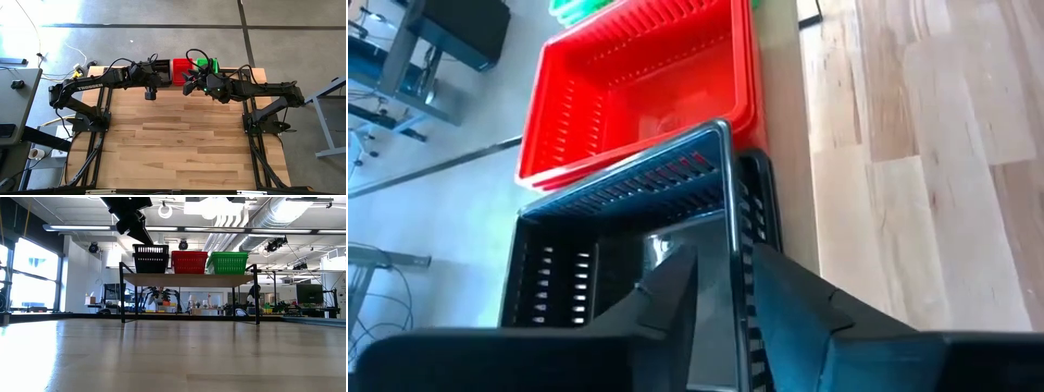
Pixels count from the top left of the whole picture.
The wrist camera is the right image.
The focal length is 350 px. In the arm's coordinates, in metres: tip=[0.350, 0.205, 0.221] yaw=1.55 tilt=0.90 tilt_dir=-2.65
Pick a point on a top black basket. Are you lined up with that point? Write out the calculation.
Top black basket: at (620, 261)
Where the gripper would land if it went straight down: (744, 266)
Gap right in the picture ≈ -0.119 m
Gap up in the picture ≈ 0.029 m
Picture right, in the arm's axes = (cos(yaw), sin(yaw)) = (cos(1.55), sin(1.55)) = (0.021, 1.000)
Picture up, in the arm's axes = (-sin(yaw), cos(yaw)) = (-1.000, 0.021)
Move = gap right × picture right + gap up × picture up = -0.119 × (0.021, 1.000) + 0.029 × (-1.000, 0.021) = (-0.031, -0.118) m
New position = tip + move = (0.350, 0.205) + (-0.031, -0.118) = (0.319, 0.087) m
Distance to move = √((-0.031)² + (-0.118)²) = 0.122 m
Lined up (within 0.02 m)? 0.122 ≥ 0.02, so no
